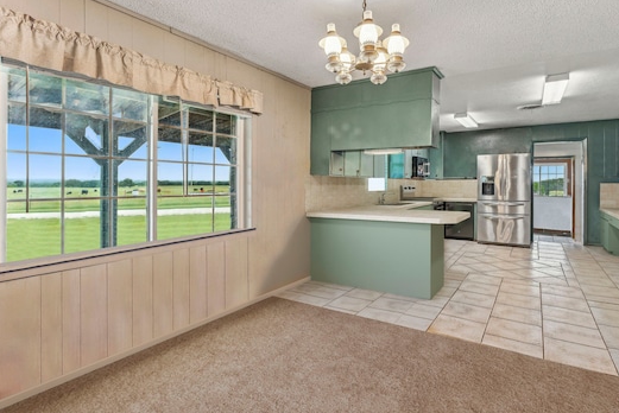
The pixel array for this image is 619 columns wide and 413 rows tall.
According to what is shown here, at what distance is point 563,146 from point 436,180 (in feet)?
10.7

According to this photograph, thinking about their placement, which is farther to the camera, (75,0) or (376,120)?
(376,120)

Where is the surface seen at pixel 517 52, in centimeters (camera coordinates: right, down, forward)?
(203, -150, 289)

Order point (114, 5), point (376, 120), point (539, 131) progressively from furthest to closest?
point (539, 131) → point (376, 120) → point (114, 5)

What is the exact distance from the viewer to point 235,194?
3.42 metres

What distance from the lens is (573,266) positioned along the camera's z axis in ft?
15.1

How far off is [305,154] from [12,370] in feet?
10.4

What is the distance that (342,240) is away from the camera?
402cm

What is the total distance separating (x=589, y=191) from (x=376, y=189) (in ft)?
14.2

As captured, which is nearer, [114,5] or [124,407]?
[124,407]

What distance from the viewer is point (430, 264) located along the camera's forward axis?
3.39 m

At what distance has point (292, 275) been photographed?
4047mm

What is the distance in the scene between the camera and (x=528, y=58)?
302cm

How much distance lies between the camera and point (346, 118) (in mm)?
3953

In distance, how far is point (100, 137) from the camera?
242 centimetres

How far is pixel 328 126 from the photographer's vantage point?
4.11 m

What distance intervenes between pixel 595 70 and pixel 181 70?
4381mm

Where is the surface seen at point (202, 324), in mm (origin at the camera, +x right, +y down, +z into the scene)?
(-947, 1059, 3027)

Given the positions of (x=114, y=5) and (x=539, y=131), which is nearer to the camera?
(x=114, y=5)

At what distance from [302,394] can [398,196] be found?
212 inches

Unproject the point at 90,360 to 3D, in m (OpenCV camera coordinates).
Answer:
(-1.46, 1.03, 2.33)

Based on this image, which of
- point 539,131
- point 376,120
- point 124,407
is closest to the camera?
point 124,407

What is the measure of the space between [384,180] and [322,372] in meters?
4.39
